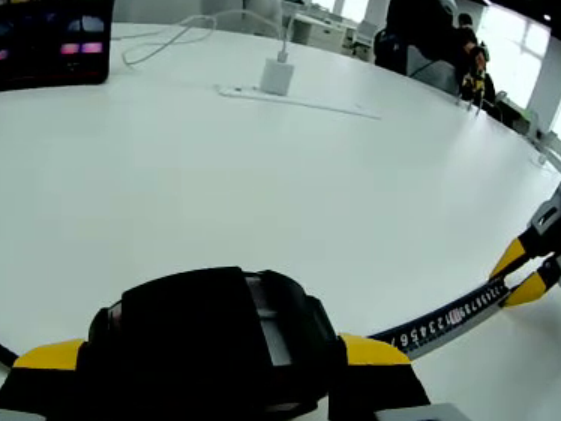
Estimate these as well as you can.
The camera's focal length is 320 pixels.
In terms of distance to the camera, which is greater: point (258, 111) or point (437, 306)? Depth comparison of point (258, 111) and point (437, 306): the farther is point (258, 111).
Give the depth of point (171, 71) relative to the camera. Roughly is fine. The distance from the camera to point (171, 71) comes out to 463 mm.
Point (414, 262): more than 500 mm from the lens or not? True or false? False.
